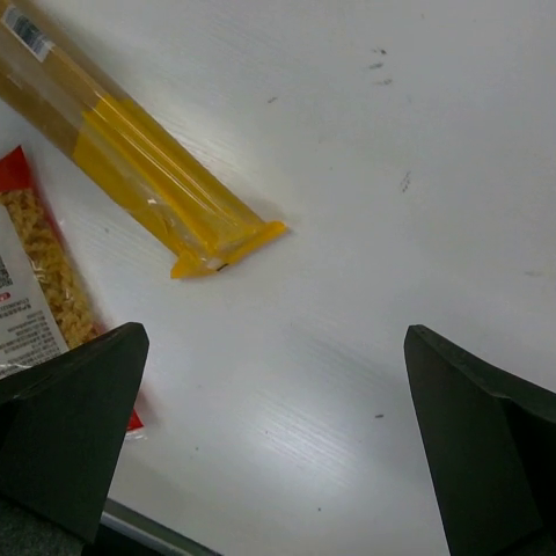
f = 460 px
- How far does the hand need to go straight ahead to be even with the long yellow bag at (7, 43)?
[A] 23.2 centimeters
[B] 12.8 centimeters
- A
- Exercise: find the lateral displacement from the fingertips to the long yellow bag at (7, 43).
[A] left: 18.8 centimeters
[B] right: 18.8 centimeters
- A
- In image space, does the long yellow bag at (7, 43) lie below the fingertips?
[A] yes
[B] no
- B
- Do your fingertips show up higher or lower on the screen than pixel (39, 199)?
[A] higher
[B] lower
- B
